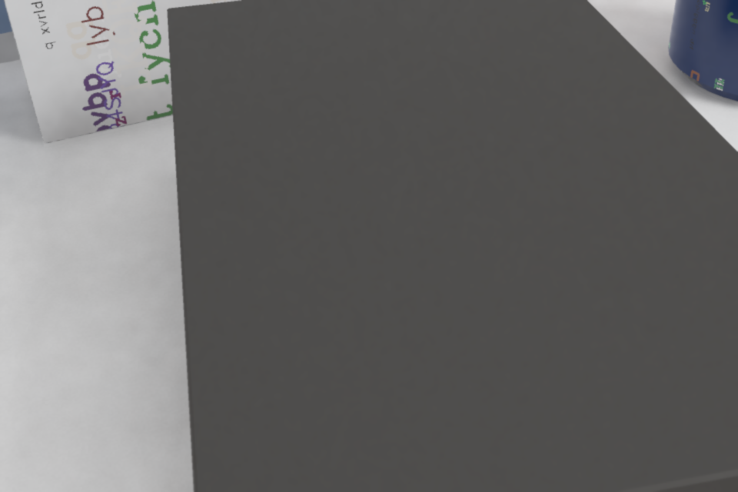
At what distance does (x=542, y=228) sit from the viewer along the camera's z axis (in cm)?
23.3

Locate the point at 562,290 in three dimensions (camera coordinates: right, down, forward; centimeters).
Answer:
(4.3, 1.0, 21.4)

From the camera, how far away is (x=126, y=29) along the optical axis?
0.40m

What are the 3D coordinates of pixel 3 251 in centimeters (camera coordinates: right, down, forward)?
(-13.2, 0.2, 34.8)

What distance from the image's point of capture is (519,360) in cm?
19.6

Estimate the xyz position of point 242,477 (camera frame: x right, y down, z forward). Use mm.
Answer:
(-23, 42, 174)

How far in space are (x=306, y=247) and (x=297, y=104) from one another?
0.07 meters

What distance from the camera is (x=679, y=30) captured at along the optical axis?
426 millimetres

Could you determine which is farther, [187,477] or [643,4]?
[643,4]

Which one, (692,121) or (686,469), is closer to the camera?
(686,469)

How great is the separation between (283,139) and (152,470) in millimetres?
98

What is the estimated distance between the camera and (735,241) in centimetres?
22.6

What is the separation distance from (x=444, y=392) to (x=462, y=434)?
0.01 metres

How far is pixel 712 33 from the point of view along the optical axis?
1.330 ft

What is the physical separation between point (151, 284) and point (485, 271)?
0.15m

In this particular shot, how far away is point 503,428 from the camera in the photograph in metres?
0.18

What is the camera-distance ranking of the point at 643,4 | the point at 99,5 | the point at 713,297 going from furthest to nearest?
the point at 643,4 > the point at 99,5 > the point at 713,297

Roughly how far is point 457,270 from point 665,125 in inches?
3.52

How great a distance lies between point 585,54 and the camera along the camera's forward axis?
31.0 cm

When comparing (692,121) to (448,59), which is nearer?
(692,121)

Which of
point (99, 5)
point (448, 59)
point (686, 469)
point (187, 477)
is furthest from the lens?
point (99, 5)

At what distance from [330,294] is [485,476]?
0.06 metres

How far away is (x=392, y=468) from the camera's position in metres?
0.17
